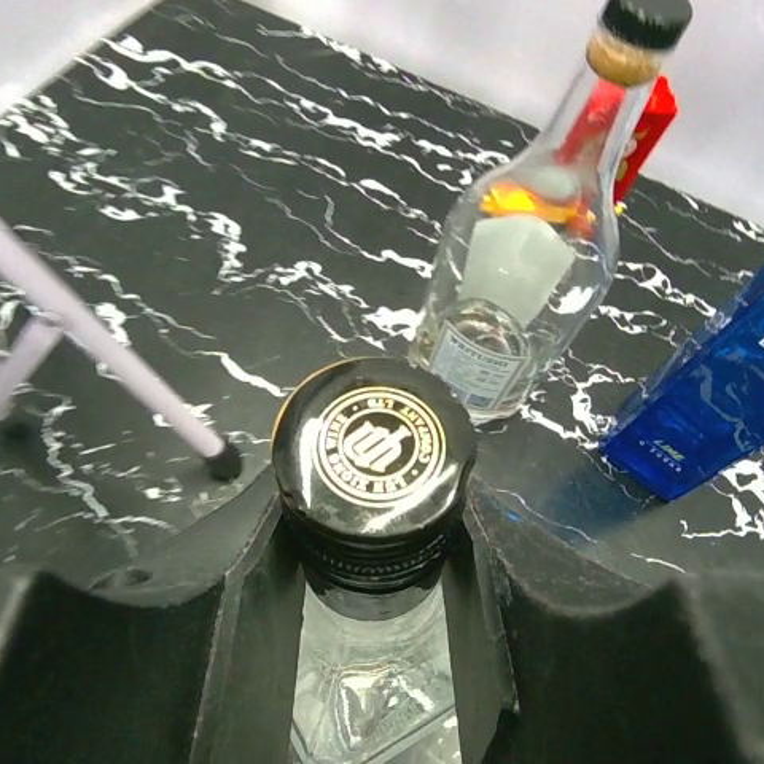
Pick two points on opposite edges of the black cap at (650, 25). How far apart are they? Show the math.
Actual span ≈ 2.6 cm
Edges: (604, 25), (686, 25)
Apparent span = 686 − 604 = 82 px
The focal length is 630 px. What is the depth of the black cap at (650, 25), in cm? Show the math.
Distance from the camera = focal length × actual span ÷ apparent span = 630 × 2.6 ÷ 82 = 20.0 cm
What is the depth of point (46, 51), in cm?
50.7
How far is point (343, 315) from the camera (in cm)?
43.6
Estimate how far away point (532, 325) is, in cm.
31.0
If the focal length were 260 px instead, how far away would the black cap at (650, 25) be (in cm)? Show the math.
Distance from the camera = focal length × actual span ÷ apparent span = 260 × 2.6 ÷ 82 = 8.2 cm
